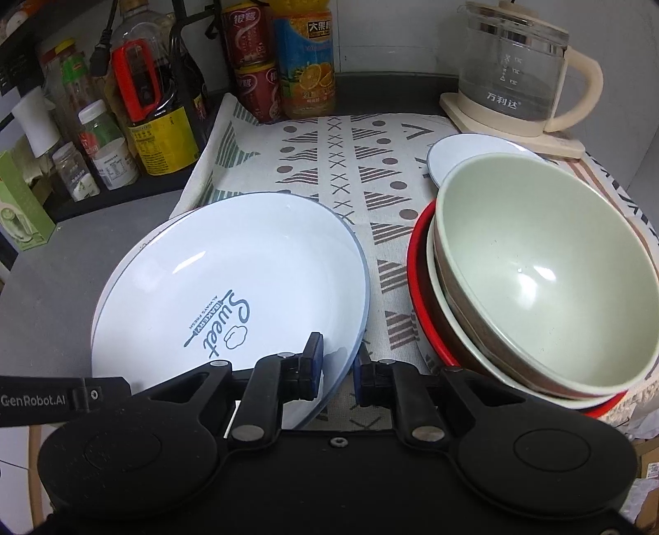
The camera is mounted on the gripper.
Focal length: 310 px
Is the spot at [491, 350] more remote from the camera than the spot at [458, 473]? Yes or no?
Yes
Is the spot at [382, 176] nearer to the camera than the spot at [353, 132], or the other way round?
For the spot at [353, 132] versus the spot at [382, 176], closer to the camera is the spot at [382, 176].
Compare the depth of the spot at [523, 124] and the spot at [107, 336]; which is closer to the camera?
The spot at [523, 124] and the spot at [107, 336] differ in depth, and the closer of them is the spot at [107, 336].
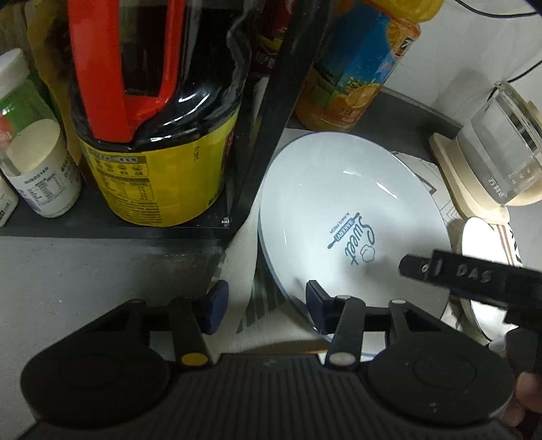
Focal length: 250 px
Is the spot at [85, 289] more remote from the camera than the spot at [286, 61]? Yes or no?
Yes
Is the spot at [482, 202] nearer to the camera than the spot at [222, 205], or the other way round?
For the spot at [222, 205] versus the spot at [482, 202], closer to the camera is the spot at [222, 205].
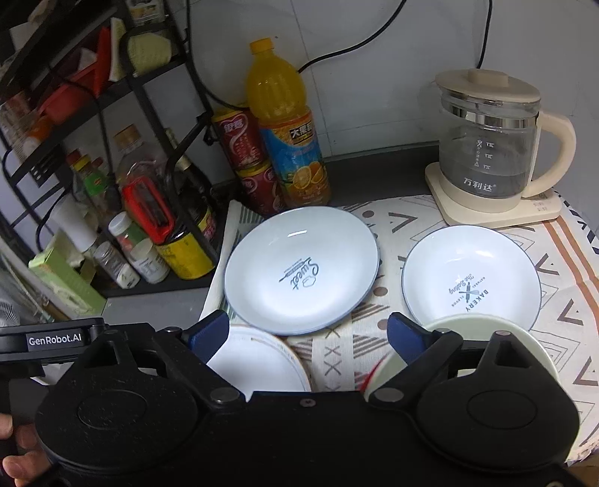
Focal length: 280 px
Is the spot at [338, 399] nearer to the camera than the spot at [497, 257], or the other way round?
For the spot at [497, 257] versus the spot at [338, 399], closer to the camera is the spot at [338, 399].
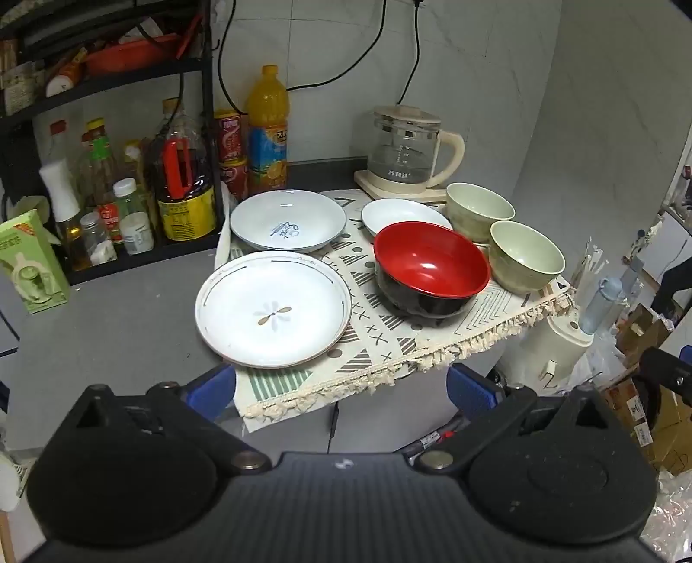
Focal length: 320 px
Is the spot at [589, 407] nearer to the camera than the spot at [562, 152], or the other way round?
For the spot at [562, 152] versus the spot at [589, 407], closer to the camera is the spot at [589, 407].
